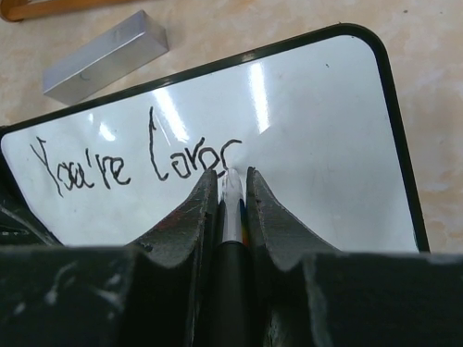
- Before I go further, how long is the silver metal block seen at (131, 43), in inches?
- 6.8 in or so.
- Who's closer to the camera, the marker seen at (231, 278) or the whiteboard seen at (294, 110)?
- It's the marker.
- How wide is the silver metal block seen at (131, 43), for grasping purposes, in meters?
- About 0.053 m.
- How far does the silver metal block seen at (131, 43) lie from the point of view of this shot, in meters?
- About 0.416 m from the camera.
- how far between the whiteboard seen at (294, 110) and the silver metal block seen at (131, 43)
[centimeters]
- Just about 28.4 cm.
